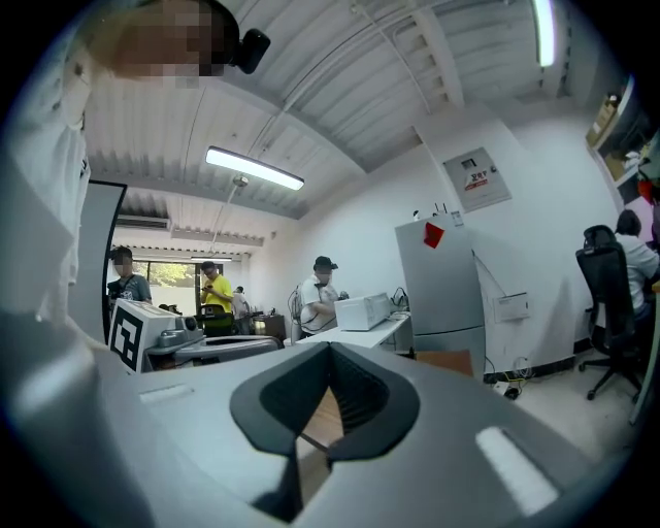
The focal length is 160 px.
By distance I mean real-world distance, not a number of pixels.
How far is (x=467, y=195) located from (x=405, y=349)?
1.710 metres

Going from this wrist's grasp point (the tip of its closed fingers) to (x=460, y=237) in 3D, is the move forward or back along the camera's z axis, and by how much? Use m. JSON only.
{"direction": "forward", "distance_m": 0.796}

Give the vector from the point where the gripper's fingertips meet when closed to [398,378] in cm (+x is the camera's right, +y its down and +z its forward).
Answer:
(3.9, 0.3, -4.4)

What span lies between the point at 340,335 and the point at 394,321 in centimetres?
49.7

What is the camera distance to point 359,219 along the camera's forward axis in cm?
217.3

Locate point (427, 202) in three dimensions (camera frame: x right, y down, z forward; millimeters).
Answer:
(1087, -697, 1537)

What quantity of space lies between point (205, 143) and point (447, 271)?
2.745 metres

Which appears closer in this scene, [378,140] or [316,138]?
[316,138]

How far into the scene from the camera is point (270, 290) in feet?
12.720

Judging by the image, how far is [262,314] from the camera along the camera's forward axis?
13.611 ft

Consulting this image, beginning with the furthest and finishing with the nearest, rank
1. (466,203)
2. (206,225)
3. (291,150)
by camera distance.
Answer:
1. (206,225)
2. (291,150)
3. (466,203)

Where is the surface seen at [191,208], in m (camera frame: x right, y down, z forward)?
(-2.661, -1.049, 2.270)

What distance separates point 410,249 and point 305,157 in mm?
1822

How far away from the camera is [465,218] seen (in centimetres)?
112.0

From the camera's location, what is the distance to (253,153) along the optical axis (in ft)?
5.315

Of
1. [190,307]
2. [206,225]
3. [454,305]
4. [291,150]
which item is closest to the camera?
[454,305]

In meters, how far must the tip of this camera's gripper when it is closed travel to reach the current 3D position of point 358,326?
1.137

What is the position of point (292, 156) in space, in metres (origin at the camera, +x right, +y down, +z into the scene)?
(-0.525, -1.447, 1.812)

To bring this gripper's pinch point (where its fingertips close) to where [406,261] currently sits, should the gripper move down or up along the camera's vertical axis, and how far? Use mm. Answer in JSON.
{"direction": "up", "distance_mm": 72}

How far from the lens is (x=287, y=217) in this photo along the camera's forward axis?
2998 mm

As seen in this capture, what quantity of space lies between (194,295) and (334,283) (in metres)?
4.773

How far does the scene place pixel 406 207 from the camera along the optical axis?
171.0 centimetres

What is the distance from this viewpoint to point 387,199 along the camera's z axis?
1888 millimetres

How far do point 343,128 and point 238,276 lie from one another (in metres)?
5.268

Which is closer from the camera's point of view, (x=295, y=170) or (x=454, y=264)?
(x=454, y=264)

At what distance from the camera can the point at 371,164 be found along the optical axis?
205.0cm

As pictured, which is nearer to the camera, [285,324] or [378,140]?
[378,140]
